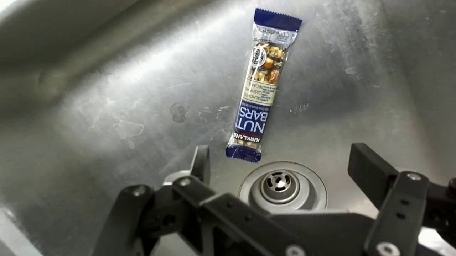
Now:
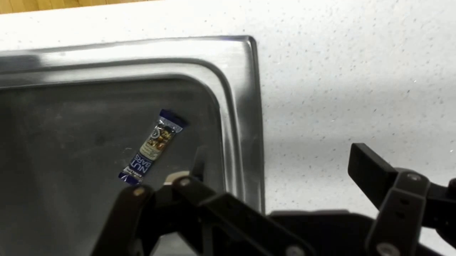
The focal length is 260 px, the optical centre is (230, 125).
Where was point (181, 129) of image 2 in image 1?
[294, 35]
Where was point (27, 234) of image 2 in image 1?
out of view
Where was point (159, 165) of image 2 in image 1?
[278, 114]
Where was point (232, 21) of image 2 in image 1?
out of view
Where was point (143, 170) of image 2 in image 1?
[259, 129]
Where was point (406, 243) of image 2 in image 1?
on the gripper
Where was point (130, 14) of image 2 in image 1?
out of view
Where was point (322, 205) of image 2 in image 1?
out of view
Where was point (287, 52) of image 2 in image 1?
out of view
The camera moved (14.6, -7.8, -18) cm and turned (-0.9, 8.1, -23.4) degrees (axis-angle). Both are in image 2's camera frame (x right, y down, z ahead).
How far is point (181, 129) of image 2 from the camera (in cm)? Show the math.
In image 1: (294, 35)
Lens distortion: small
With the camera's turn undone = (294, 35) rotated by (0.9, -8.1, 23.4) degrees = (287, 58)
Parallax in x = 287 - 181 = 106 px
Pixels from centre = 287 - 230 = 57 px
Depth = (focal length × move right - pixels from centre × move ahead) / parallax = (260 × 14.6 - 57 × (-18)) / 106 = (3796 - (-1026)) / 106 = 4822 / 106 = 45.5 cm
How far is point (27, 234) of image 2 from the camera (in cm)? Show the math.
In image 1: out of view, so can't triangulate
Depth by eye ≈ 45.0 cm
